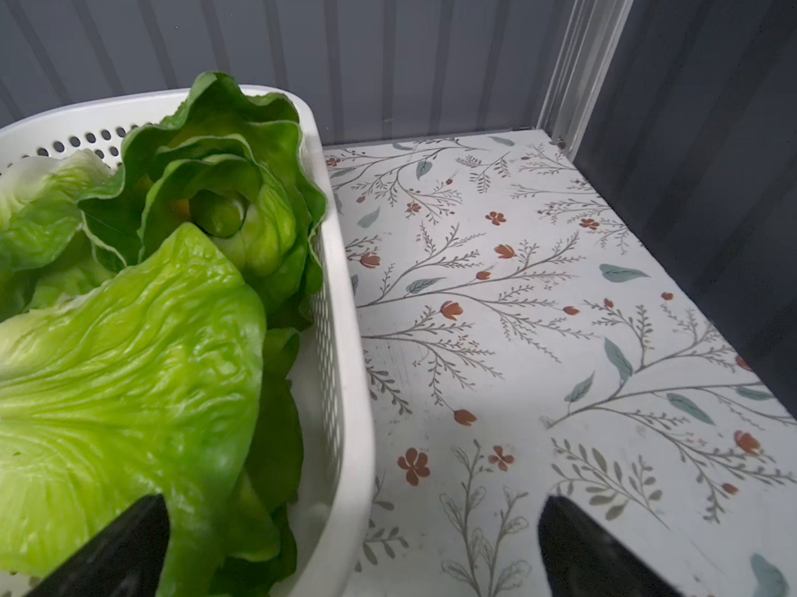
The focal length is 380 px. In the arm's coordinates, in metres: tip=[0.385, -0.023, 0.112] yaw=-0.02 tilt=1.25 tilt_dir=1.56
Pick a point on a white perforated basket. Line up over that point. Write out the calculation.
White perforated basket: pixel (347, 379)
Going straight down, the gripper lands at: (361, 537)
Offset right in the picture ≈ -0.004 m
Offset up in the picture ≈ 0.045 m
Picture right, in the arm's axes = (cos(yaw), sin(yaw)) = (cos(-0.02), sin(-0.02)) = (1.000, -0.020)
Picture up, in the arm's axes = (-sin(yaw), cos(yaw)) = (0.020, 1.000)
Move = offset right × picture right + offset up × picture up = -0.004 × (1.000, -0.020) + 0.045 × (0.020, 1.000) = (-0.003, 0.045) m
Goal = tip + move = (0.385, -0.023) + (-0.003, 0.045) = (0.382, 0.022) m
Length of the move = √((-0.003)² + 0.045²) = 0.045 m
Already lined up (within 0.02 m)? 0.045 ≥ 0.02, so no
